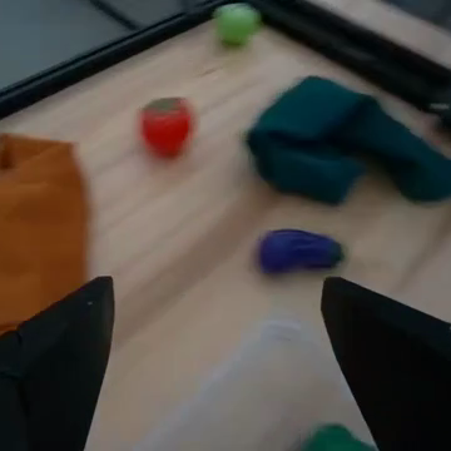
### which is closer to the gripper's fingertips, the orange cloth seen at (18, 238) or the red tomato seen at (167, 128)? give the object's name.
The orange cloth

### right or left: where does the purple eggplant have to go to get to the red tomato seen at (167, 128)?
Left

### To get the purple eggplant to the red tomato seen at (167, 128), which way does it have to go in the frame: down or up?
Up

